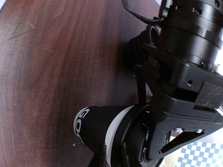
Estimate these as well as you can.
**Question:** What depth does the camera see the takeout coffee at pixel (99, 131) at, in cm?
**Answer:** 11.7 centimetres.

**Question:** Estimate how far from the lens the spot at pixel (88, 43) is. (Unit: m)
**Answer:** 0.190 metres.

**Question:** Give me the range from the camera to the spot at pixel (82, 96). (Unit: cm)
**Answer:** 18.1 centimetres.

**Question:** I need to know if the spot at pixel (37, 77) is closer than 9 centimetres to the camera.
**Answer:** No.

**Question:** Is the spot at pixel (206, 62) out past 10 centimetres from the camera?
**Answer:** No.

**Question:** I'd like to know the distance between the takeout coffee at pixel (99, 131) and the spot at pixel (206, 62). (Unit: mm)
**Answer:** 110 millimetres.

